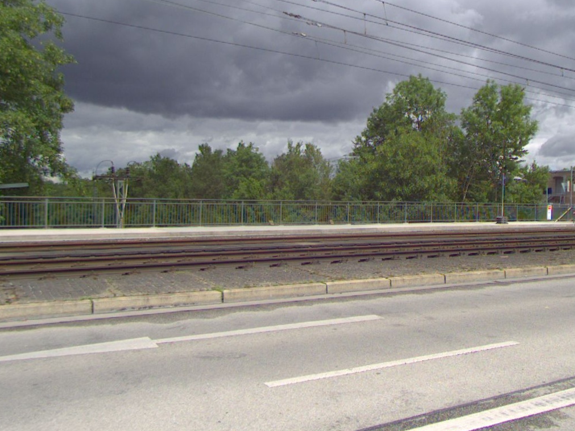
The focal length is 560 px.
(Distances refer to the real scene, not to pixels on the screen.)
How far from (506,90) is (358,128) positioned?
15.6 meters

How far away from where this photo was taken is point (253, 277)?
932cm

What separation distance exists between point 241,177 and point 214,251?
1613 inches

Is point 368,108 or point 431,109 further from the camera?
point 368,108

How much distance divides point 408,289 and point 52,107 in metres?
23.6

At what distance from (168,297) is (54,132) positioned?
19416 millimetres

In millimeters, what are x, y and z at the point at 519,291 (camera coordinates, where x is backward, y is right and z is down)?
(-9099, 3867, 1219)

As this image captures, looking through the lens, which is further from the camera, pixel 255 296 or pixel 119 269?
pixel 119 269

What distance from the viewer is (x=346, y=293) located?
9191mm

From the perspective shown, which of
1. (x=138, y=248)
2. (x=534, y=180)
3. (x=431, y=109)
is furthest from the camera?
(x=431, y=109)

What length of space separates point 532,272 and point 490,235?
24.4 ft

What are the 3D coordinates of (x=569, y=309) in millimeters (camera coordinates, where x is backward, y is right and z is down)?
(-7630, 3950, 1274)

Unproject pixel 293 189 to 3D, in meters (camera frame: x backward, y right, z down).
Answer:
(-52.71, 0.66, -2.40)

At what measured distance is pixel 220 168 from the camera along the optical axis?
5985 cm

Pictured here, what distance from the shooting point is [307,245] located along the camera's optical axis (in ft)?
46.4

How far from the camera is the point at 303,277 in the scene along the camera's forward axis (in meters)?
9.46

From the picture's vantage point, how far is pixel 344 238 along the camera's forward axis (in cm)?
1577

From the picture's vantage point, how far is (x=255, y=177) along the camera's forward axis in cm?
5844

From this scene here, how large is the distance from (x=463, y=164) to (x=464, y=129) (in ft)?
12.1

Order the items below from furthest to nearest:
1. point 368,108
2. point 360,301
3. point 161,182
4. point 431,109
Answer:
point 161,182 → point 368,108 → point 431,109 → point 360,301

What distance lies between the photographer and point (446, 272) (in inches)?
422

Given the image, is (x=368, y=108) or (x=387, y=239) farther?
(x=368, y=108)

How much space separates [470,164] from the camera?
131ft
